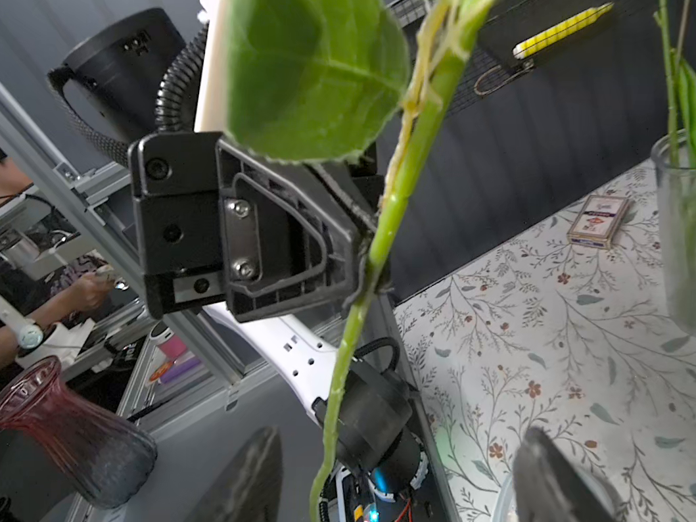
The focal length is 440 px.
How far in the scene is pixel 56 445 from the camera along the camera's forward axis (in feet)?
2.25

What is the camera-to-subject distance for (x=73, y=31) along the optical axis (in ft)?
1.80

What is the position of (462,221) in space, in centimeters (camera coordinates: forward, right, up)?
(74.2, 19.8, 6.5)

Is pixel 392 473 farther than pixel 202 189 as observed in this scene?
Yes

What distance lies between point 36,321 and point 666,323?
133.2 cm

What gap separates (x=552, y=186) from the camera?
28.65 inches

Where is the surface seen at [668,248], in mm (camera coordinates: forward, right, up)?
(413, 324, 11)

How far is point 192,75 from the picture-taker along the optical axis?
220 mm

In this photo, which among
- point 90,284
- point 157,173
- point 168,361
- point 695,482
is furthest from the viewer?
point 90,284

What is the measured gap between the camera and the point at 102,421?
2.371 ft

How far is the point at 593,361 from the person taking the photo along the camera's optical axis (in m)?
0.49

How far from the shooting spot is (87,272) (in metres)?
1.24

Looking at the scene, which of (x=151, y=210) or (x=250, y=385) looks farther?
(x=250, y=385)

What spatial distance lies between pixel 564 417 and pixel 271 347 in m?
0.32

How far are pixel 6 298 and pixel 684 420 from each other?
55.02 inches

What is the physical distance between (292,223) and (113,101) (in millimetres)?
123

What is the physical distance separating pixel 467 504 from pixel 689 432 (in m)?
0.22

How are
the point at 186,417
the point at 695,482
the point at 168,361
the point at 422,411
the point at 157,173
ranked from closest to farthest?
the point at 157,173 < the point at 695,482 < the point at 422,411 < the point at 186,417 < the point at 168,361

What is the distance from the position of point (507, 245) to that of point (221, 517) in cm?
68.0

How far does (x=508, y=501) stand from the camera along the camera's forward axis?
41.6cm

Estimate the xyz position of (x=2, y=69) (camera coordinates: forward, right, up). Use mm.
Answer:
(566, -416, 223)

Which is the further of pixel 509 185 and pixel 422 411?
pixel 509 185

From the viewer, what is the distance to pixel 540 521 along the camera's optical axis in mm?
87
